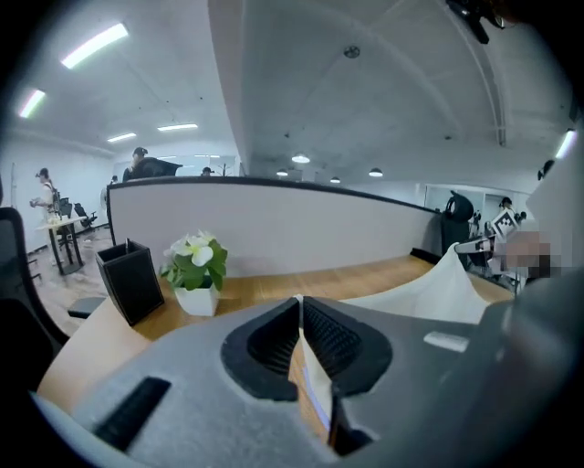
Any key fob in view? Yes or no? No.
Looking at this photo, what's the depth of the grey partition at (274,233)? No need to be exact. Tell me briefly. Approximately 0.34 metres.
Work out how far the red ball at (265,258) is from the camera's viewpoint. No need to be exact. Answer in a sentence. I don't see any red ball in this image.
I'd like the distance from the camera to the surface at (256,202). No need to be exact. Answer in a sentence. Its depth is about 0.31 metres.
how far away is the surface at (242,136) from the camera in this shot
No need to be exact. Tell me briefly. Close to 2.28 metres.
